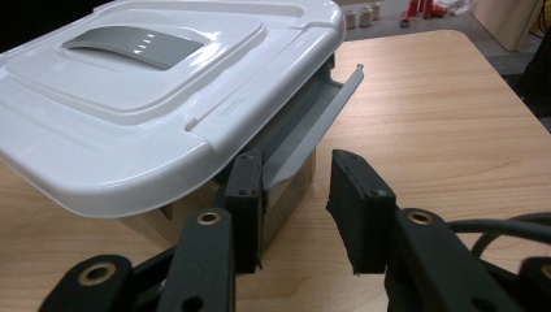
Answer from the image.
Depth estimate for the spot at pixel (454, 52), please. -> approx. 0.344 m
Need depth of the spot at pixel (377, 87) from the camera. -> approx. 0.321 m
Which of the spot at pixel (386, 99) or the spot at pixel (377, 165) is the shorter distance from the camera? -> the spot at pixel (377, 165)
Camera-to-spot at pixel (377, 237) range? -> approx. 0.075 m
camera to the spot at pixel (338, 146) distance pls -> approx. 0.267 m
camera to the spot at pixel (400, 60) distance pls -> approx. 0.352 m
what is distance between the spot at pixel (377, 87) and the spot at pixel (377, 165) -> approx. 0.120 m
